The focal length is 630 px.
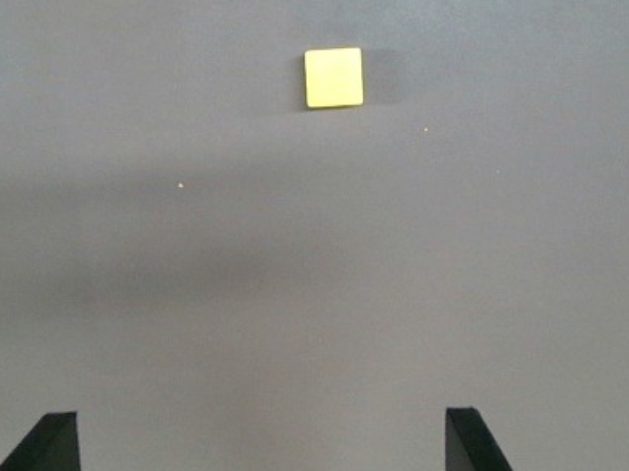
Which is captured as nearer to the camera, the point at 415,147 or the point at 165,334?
the point at 415,147

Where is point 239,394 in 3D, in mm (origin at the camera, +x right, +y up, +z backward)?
(-80, -169, -676)

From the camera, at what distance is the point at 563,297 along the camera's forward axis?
2.091ft

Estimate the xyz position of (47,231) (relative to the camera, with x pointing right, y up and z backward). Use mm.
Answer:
(-273, 4, -633)

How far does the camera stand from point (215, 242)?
2.073 feet

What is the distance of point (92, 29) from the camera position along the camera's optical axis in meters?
0.578

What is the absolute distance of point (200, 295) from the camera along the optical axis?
2.125 feet

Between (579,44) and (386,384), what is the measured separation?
0.388 m

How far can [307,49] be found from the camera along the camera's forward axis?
57.9cm

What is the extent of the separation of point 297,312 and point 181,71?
0.875 feet

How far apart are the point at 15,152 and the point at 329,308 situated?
353 mm

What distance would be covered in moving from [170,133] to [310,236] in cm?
17.2

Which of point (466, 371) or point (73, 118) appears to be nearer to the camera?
point (73, 118)

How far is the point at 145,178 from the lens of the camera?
0.616m

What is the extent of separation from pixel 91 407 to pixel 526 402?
1.529 feet

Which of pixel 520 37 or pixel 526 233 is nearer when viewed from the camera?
pixel 520 37

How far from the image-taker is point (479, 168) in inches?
23.81

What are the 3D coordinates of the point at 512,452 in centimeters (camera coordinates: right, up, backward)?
(21.2, -23.2, -68.6)

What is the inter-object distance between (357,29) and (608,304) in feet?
1.220

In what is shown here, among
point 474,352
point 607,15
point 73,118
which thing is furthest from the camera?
point 474,352

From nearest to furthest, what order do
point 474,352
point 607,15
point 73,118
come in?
point 607,15
point 73,118
point 474,352

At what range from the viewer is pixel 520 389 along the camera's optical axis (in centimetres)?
66.6

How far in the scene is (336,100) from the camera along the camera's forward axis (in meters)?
0.560
